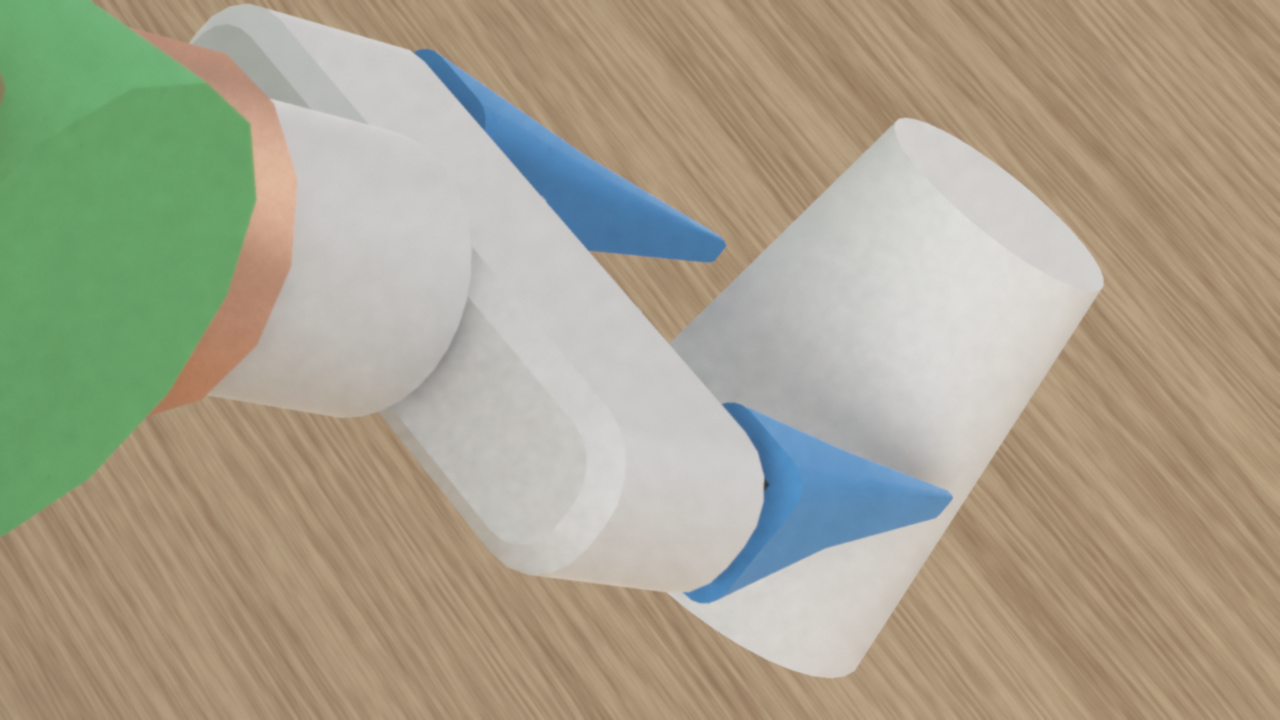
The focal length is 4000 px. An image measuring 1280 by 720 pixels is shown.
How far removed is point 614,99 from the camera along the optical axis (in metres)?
2.56

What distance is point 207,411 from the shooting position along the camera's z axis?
2.29 m

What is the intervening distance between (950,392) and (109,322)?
0.867ft

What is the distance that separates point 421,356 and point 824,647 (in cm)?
18.1

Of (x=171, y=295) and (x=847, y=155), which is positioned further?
(x=847, y=155)

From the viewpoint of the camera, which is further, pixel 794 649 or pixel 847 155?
pixel 847 155

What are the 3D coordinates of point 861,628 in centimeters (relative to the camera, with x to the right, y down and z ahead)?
(4.9, 5.9, 88.4)

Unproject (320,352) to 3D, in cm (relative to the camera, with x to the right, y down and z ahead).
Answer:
(-5.7, -0.1, 71.1)

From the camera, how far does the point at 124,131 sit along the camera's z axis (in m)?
0.61

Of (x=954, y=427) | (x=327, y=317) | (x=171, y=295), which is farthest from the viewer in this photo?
(x=954, y=427)

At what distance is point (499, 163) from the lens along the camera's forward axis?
0.79 m

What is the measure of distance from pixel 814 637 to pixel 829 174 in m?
1.68

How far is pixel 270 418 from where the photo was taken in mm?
2297

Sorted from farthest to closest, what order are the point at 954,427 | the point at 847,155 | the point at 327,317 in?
the point at 847,155, the point at 954,427, the point at 327,317

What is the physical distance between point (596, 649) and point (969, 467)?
1.35 metres

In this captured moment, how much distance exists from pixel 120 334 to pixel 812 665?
27.4 cm

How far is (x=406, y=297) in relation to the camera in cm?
72.0

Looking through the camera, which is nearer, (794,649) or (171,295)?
(171,295)

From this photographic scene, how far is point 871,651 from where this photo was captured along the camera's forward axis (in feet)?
7.37

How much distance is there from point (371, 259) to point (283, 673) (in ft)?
4.81

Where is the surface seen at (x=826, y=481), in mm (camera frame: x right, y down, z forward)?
(36, 24, 779)

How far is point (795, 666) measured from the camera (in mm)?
878

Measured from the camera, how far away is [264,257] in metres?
0.68
